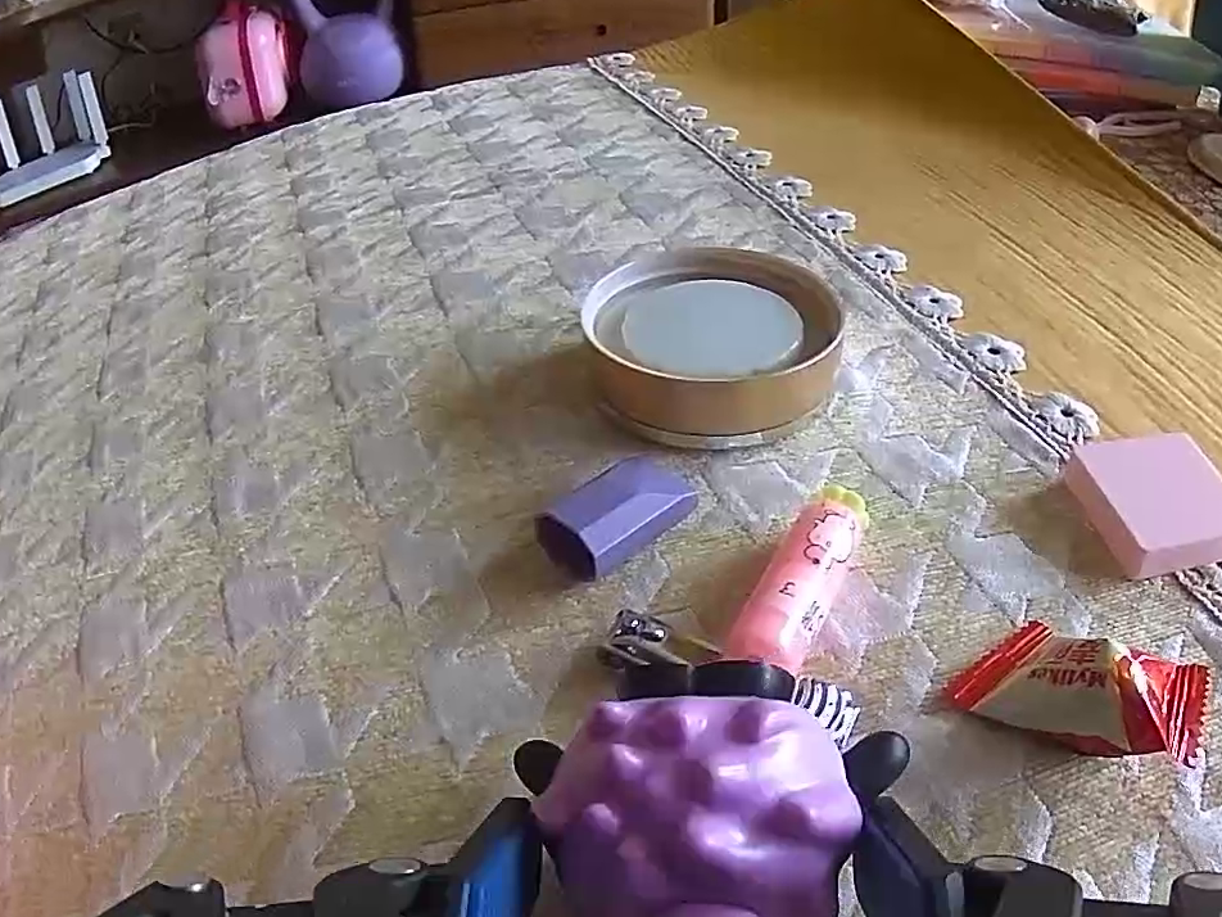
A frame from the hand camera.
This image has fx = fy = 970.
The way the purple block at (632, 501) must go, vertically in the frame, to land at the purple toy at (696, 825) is down.
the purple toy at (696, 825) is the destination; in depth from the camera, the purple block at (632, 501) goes closer
